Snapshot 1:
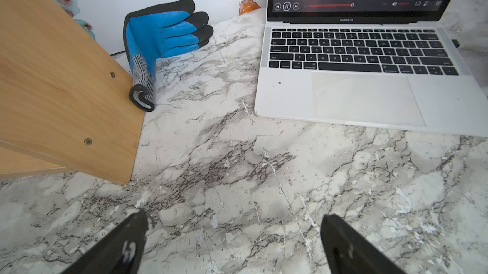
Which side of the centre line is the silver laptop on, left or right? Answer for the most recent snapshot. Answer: right
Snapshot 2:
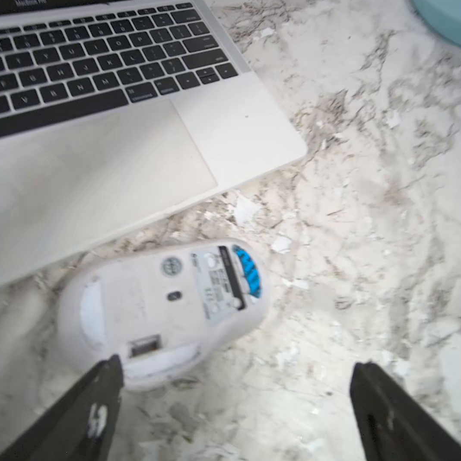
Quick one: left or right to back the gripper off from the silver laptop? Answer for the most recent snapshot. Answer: right
